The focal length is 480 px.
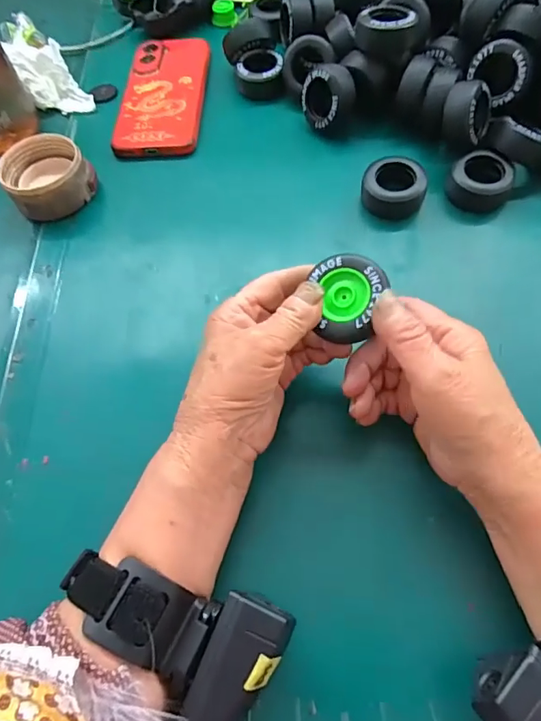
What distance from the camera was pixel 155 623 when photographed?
0.21m

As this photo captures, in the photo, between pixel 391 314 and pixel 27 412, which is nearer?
pixel 391 314

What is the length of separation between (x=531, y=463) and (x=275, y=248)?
0.24m

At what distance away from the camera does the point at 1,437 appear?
0.32 metres

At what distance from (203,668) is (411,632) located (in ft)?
0.40

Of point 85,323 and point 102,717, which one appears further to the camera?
point 85,323

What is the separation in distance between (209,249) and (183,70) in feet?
0.72

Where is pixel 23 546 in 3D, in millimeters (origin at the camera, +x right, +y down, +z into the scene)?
(-153, 115, 297)

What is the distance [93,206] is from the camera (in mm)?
413

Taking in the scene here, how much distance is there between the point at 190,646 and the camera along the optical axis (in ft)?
0.72

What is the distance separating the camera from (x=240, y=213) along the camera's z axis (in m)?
0.40

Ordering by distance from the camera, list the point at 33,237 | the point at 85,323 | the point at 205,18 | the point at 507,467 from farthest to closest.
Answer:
the point at 205,18, the point at 33,237, the point at 85,323, the point at 507,467

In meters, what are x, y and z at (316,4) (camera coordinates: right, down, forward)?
(0.043, -0.333, 0.449)

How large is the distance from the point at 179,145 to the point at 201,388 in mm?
275

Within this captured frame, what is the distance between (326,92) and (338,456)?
0.30m

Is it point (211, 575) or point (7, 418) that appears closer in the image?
point (211, 575)

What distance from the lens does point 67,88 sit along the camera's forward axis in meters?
0.47

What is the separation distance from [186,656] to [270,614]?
0.04 metres

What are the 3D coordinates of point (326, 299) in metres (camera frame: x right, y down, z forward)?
(0.032, -0.035, 0.274)

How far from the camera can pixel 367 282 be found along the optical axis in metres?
0.26

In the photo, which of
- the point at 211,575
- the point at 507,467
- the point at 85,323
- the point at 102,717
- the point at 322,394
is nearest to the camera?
the point at 102,717

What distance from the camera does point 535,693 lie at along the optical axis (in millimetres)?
190

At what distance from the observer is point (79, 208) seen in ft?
1.32
